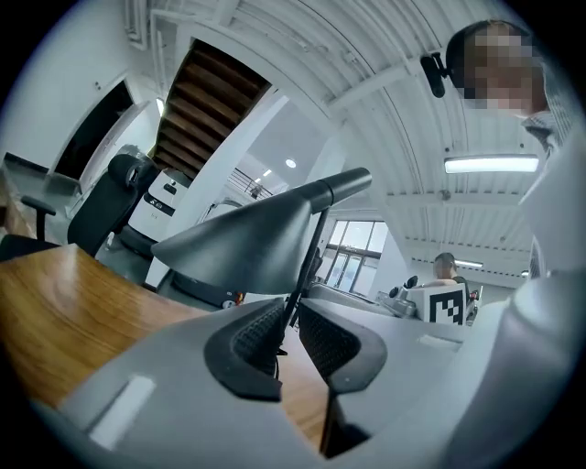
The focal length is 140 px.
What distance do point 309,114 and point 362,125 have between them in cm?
69.4

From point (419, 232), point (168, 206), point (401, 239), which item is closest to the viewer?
point (168, 206)

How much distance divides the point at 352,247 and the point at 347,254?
424 millimetres

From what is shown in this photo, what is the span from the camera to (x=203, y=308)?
1076mm

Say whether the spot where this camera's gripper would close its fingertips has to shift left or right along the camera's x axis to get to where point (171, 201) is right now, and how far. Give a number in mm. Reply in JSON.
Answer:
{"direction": "left", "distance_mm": 1403}

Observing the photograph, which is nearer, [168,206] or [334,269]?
[168,206]

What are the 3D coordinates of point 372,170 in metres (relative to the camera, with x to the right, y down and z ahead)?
(1.283, -1.013, 1.945)

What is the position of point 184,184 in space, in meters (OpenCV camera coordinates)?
(-1.305, -0.591, 1.370)

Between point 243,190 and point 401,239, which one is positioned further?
point 243,190

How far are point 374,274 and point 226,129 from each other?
7.088 m

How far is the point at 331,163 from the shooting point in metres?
1.345

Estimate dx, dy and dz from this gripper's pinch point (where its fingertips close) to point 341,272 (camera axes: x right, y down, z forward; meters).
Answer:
(2.551, 1.983, 6.707)

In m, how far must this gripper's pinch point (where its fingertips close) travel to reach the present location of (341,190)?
0.161

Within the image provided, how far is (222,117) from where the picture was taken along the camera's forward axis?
157.1 centimetres

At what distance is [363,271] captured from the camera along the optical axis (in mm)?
6104

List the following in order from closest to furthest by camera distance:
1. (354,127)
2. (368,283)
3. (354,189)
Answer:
1. (354,189)
2. (354,127)
3. (368,283)

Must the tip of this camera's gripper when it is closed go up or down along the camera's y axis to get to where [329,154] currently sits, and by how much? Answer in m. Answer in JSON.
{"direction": "up", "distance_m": 0.917}

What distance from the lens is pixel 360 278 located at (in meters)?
6.055

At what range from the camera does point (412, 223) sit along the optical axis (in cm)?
264.7

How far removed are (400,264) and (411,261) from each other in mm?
463

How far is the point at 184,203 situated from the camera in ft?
2.848

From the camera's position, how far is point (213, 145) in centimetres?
185.1

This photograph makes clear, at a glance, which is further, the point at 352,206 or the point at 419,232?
the point at 352,206

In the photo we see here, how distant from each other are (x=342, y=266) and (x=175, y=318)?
7.421 meters

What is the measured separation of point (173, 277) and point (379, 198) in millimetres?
3226

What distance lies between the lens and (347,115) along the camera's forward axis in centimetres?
139.1

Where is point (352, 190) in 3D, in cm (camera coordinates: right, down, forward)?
(9.9, -7.0, 21.2)
